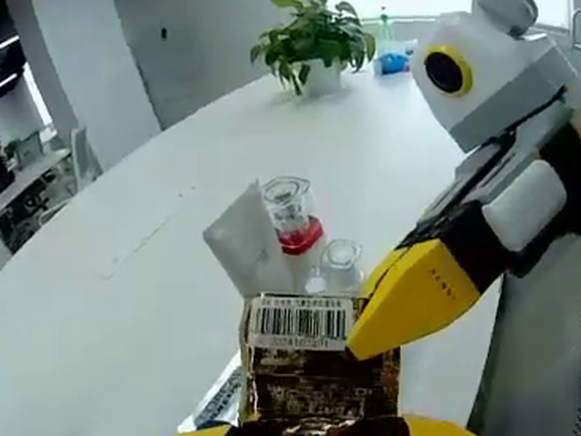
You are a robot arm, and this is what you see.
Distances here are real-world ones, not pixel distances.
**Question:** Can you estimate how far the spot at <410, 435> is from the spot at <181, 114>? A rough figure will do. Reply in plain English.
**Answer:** Approximately 3.91 m.

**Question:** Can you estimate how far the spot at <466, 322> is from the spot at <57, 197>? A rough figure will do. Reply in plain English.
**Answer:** Approximately 3.70 m.

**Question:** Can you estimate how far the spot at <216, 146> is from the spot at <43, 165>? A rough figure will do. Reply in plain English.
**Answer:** Approximately 2.23 m.

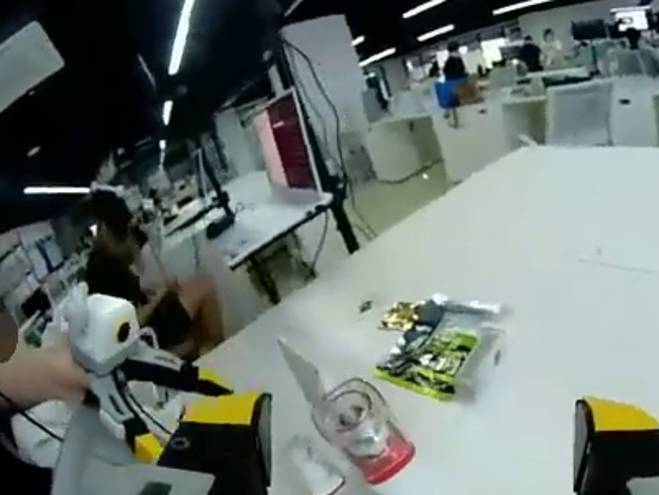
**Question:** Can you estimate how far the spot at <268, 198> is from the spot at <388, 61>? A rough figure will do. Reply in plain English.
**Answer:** Approximately 5.00 m.

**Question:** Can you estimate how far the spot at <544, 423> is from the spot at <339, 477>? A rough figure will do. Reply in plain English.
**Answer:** Approximately 0.19 m.

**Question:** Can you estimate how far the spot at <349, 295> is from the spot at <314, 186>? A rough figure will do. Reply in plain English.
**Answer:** Approximately 0.26 m.

